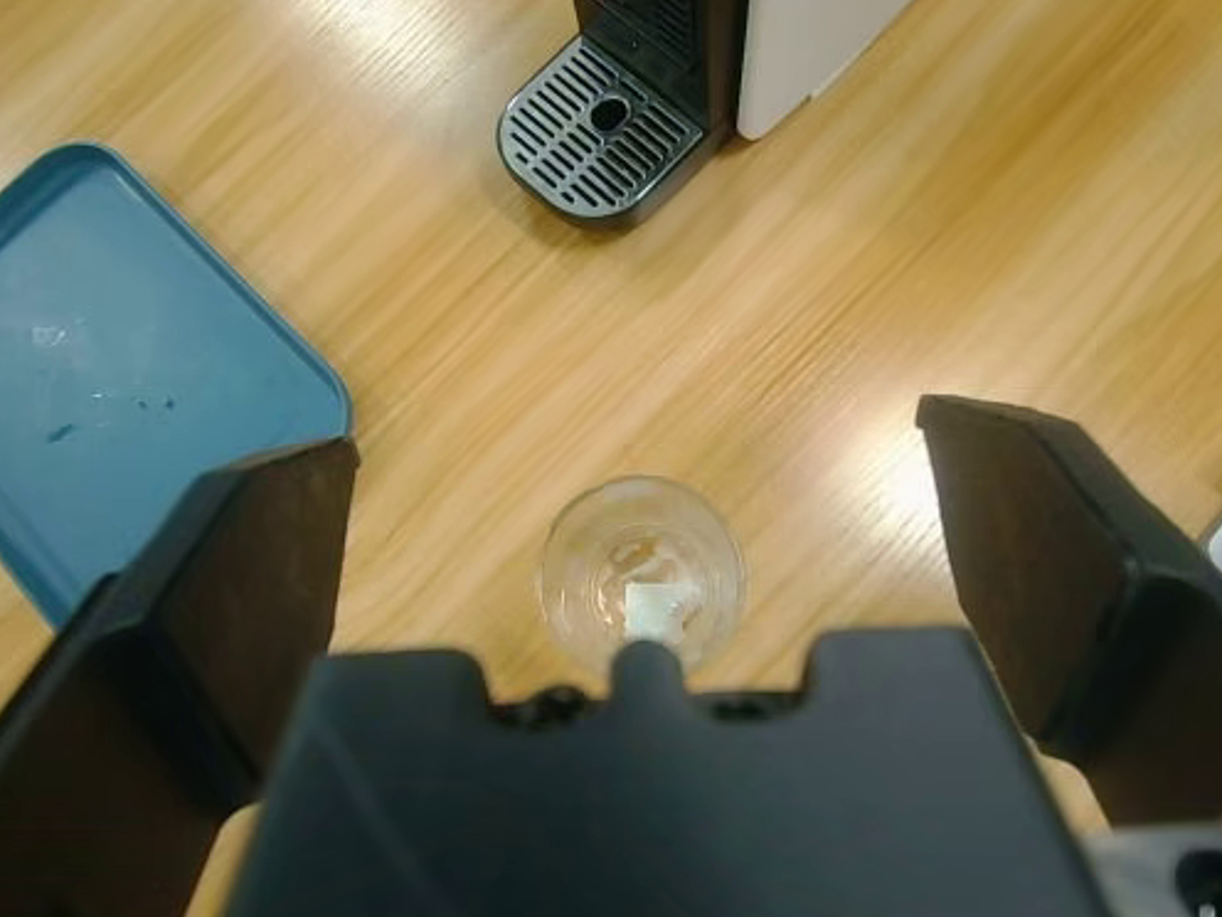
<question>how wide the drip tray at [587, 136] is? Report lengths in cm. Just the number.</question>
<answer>8.3</answer>
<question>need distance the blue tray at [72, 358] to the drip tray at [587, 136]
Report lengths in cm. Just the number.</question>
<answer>28.0</answer>
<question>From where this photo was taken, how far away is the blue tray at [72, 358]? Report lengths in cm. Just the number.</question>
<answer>36.6</answer>
